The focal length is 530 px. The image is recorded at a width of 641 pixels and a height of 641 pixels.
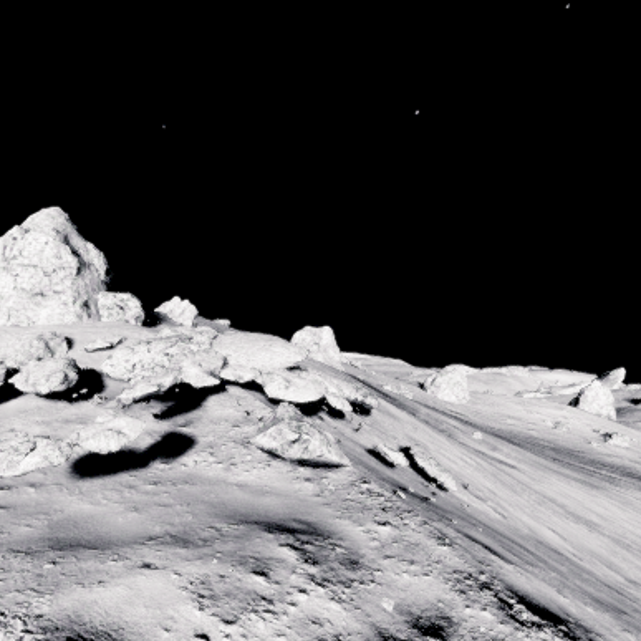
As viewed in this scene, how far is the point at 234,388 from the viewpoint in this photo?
8078mm

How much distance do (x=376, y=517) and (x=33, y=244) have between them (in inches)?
363

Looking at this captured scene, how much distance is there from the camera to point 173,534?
14.2 ft

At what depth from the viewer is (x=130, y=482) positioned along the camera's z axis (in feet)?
18.1

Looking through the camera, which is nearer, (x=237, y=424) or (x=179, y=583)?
(x=179, y=583)

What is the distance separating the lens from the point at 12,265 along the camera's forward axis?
10.8 m

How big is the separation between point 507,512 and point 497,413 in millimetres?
30691

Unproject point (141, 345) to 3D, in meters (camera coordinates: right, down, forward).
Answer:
(-2.78, 0.41, 8.43)

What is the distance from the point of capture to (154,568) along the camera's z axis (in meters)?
3.72

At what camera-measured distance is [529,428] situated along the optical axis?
36.6 m

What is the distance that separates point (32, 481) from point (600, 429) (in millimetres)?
41470

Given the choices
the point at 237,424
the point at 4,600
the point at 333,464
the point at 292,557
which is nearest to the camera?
the point at 4,600

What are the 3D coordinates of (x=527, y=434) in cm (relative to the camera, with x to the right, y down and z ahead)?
(1365, 759, 3446)

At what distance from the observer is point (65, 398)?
25.3 feet

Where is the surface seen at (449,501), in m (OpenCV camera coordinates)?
(2.01, 2.81, 8.17)

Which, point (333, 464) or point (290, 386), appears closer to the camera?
point (333, 464)

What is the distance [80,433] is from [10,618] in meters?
1.55

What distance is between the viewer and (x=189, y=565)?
3817 millimetres

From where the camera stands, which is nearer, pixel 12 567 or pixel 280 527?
pixel 12 567

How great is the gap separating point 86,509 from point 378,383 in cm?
3055

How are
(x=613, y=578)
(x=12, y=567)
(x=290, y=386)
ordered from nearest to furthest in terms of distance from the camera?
(x=12, y=567), (x=290, y=386), (x=613, y=578)

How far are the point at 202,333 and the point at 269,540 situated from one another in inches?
201

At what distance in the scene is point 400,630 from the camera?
3.81 m
